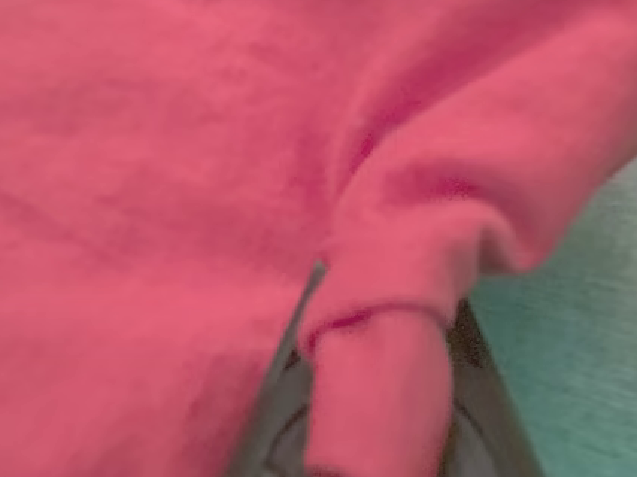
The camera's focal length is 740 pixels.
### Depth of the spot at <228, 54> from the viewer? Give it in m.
0.12m

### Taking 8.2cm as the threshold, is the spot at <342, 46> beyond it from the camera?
Yes

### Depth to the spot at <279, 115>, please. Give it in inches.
5in

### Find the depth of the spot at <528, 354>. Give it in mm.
122mm

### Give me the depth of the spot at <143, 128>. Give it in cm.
12cm

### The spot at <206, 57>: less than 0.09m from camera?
No

